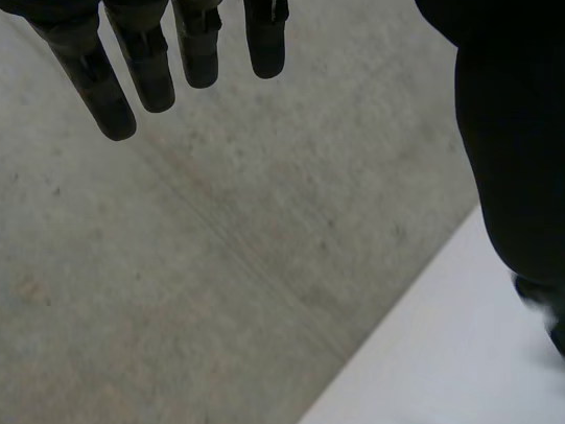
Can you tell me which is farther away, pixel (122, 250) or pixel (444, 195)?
Pixel (444, 195).
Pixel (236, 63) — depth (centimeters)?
70.4 cm.
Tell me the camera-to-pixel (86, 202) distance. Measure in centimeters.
59.8 cm.
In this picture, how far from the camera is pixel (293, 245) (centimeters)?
65.0 cm.
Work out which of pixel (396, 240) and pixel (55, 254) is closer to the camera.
Pixel (55, 254).
